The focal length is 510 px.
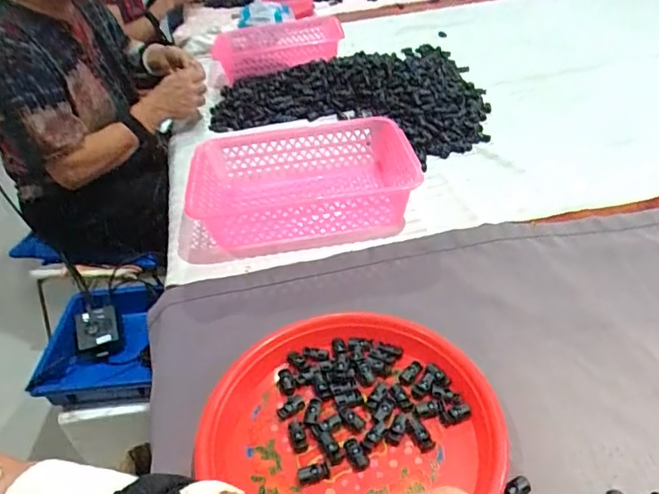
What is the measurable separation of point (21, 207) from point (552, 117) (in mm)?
1054

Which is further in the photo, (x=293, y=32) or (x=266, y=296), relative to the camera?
(x=293, y=32)

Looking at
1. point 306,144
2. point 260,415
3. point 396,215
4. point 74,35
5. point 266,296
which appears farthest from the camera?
point 74,35

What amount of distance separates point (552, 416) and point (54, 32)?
0.940 m

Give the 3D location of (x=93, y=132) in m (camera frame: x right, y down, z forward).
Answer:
(-0.425, -0.206, 0.922)

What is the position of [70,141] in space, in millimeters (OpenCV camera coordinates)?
(-454, -185, 899)

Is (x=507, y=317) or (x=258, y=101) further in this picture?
(x=258, y=101)

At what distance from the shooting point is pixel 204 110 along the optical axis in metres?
1.052

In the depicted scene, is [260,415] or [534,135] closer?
[260,415]

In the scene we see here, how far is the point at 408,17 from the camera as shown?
1.529m

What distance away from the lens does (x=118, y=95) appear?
103.1cm

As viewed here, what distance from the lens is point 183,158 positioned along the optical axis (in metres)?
0.928

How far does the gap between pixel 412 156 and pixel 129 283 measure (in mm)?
663

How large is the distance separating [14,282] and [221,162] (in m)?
1.463

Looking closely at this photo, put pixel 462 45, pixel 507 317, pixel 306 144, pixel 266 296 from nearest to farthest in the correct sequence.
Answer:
pixel 507 317
pixel 266 296
pixel 306 144
pixel 462 45

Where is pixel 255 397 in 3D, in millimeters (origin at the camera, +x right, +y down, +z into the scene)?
(-72, 146, 496)

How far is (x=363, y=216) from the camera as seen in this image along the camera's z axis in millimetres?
682

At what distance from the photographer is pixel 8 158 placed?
974 millimetres

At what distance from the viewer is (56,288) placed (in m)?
1.124

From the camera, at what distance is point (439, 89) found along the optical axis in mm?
974

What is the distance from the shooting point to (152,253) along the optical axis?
1.078 metres

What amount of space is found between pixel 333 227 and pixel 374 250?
0.069m

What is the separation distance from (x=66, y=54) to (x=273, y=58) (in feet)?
1.493
